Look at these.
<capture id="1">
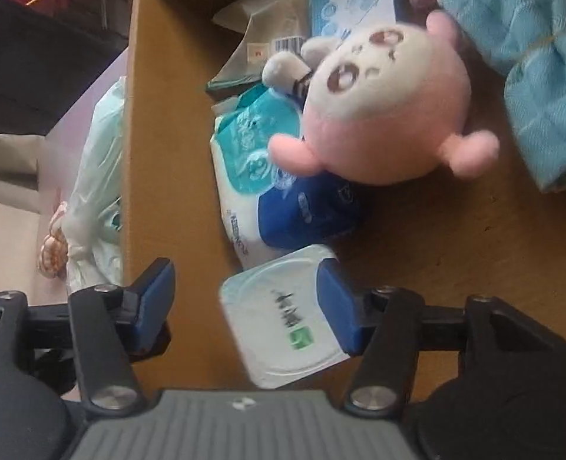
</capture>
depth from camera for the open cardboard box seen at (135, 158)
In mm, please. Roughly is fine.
254 mm.
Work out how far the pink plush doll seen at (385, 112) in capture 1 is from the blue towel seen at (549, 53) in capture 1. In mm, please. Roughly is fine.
91 mm.
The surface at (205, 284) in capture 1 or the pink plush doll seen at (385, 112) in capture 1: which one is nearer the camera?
The pink plush doll seen at (385, 112) in capture 1.
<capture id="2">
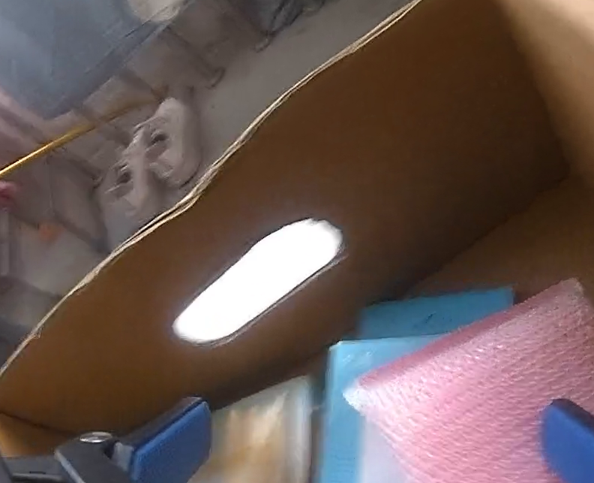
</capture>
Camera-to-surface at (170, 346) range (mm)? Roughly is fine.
211 mm.
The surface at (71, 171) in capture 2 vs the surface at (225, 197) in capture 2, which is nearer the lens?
The surface at (225, 197) in capture 2.
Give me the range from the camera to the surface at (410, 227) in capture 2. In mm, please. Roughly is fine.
201 mm.
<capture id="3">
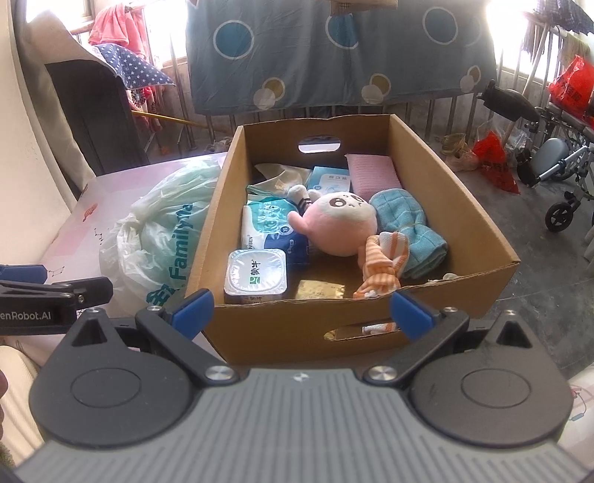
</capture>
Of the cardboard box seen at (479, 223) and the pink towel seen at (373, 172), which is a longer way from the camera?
The pink towel.
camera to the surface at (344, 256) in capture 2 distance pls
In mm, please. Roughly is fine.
202 mm.
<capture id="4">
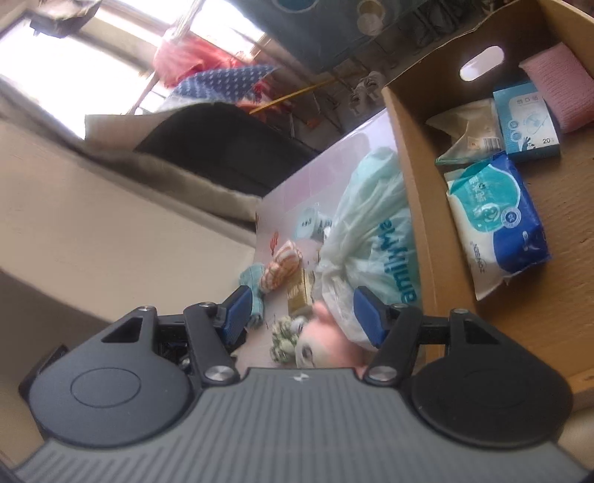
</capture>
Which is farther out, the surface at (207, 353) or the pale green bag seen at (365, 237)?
The pale green bag seen at (365, 237).
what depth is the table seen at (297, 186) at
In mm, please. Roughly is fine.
680 mm.
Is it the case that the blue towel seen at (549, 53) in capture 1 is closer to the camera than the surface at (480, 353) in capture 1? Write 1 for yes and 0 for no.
0
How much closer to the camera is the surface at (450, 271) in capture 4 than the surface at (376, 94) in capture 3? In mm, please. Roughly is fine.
1114 mm.
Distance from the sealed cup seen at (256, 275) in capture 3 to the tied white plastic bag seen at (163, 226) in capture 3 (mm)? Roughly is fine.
152 mm.
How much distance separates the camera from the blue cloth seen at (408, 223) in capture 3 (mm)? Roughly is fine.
358 mm.
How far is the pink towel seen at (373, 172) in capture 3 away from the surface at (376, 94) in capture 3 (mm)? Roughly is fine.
1119 mm.
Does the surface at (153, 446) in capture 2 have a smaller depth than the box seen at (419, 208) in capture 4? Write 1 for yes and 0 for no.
1
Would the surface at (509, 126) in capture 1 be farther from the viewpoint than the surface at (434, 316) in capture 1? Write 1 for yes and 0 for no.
1
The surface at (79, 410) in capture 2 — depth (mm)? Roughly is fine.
210 mm.
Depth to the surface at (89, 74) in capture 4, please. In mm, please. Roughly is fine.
1210 mm.
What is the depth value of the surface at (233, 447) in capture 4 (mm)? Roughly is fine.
36 mm.
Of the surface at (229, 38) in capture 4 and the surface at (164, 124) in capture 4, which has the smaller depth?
The surface at (164, 124) in capture 4.
